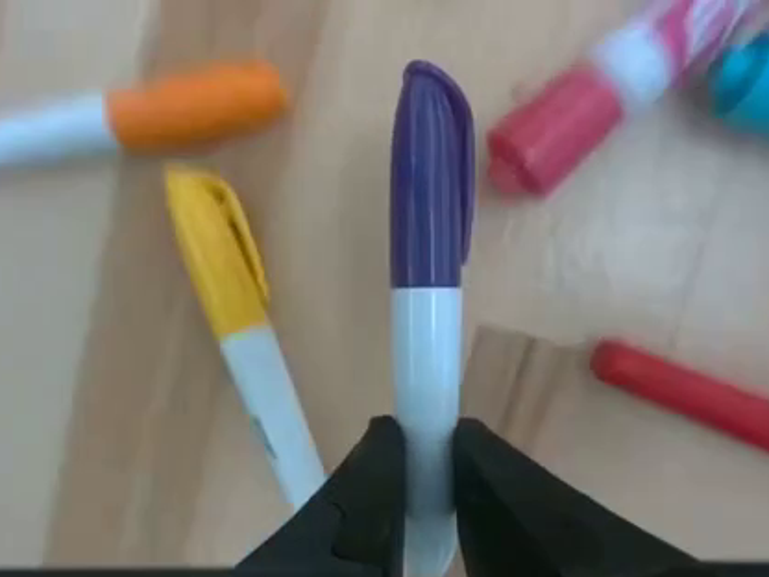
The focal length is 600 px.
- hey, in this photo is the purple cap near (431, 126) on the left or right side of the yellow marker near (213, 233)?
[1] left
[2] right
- [2] right
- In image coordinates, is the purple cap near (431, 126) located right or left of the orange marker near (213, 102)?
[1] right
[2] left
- [1] right
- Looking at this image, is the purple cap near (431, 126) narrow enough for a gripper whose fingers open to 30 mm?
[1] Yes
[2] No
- [1] Yes
